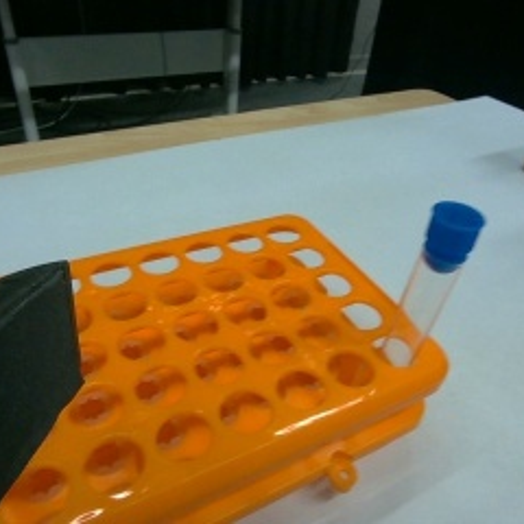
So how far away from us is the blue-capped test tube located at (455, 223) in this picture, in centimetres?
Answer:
about 14.6 cm
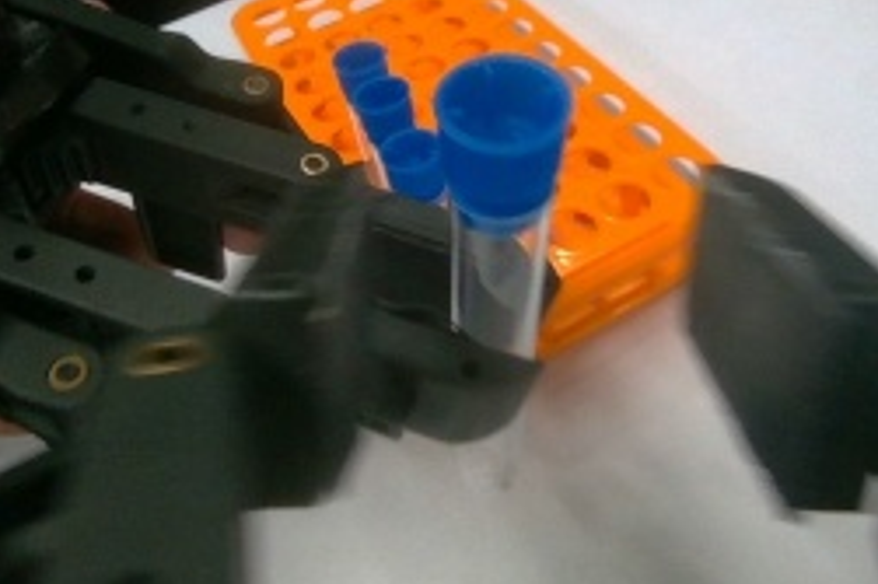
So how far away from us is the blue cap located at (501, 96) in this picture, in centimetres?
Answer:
about 9.2 cm
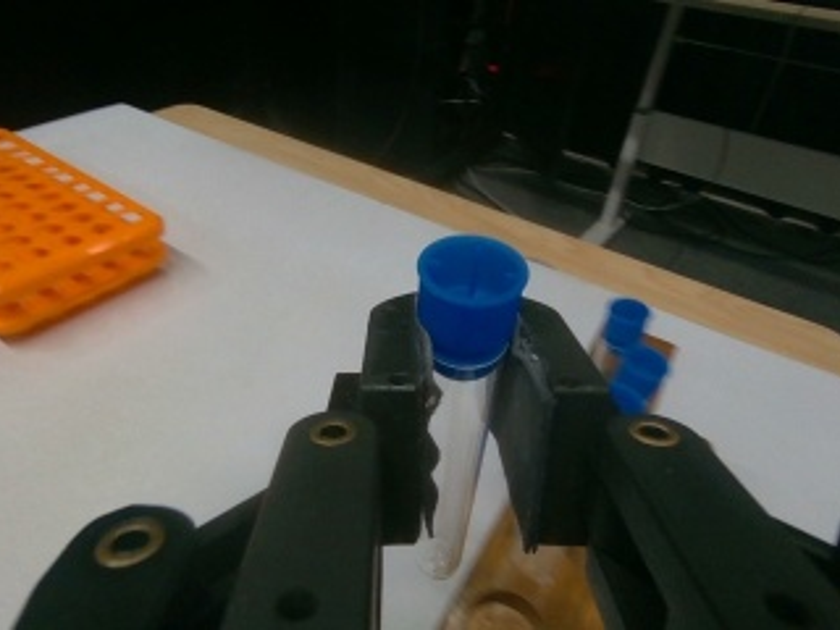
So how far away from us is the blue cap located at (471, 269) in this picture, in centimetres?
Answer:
about 8.3 cm
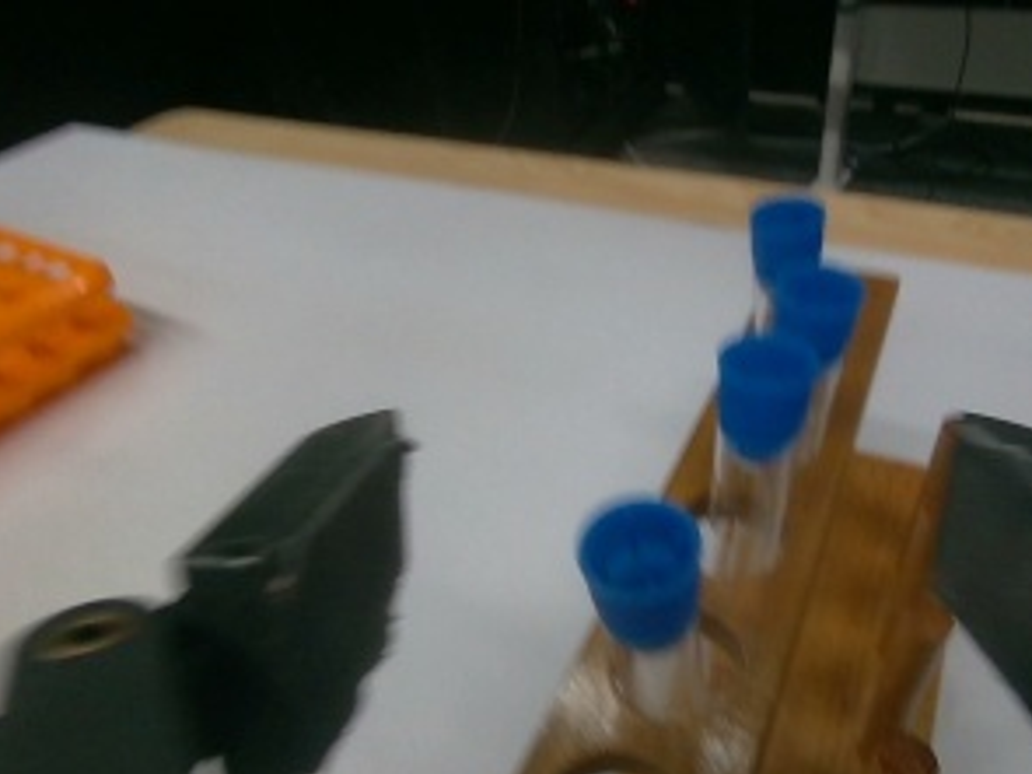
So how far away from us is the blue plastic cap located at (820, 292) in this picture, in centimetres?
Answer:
about 14.3 cm
